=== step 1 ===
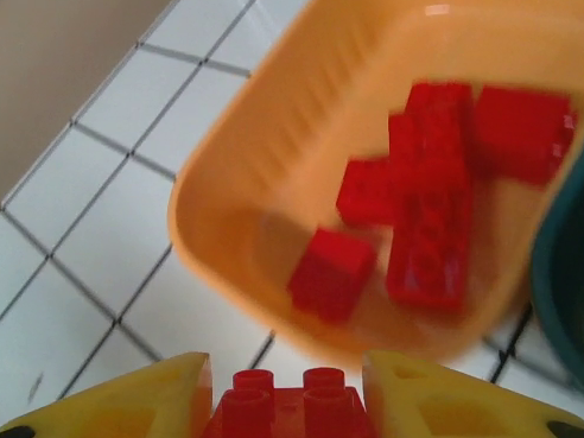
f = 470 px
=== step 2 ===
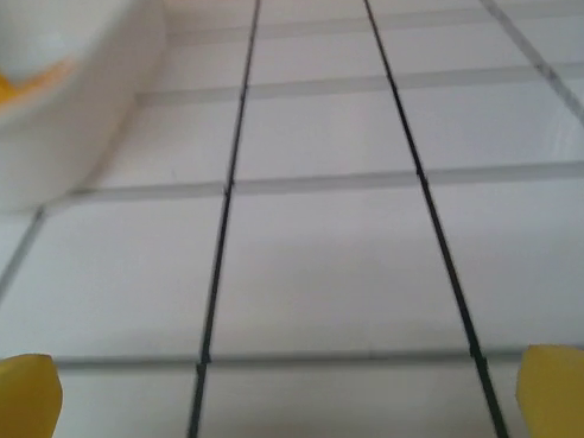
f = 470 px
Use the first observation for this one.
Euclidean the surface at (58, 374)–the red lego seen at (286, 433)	26.7 cm.
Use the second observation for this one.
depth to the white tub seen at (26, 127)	20.2 cm.
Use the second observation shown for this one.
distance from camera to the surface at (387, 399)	16.2 cm.
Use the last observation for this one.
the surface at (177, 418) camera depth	16.1 cm.
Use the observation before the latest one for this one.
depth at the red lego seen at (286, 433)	8.2 cm.
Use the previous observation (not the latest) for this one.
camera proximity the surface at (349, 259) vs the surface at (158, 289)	The surface at (349, 259).
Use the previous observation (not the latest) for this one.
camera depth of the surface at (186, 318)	27.7 cm.
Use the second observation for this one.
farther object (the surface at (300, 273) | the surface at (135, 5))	The surface at (135, 5).
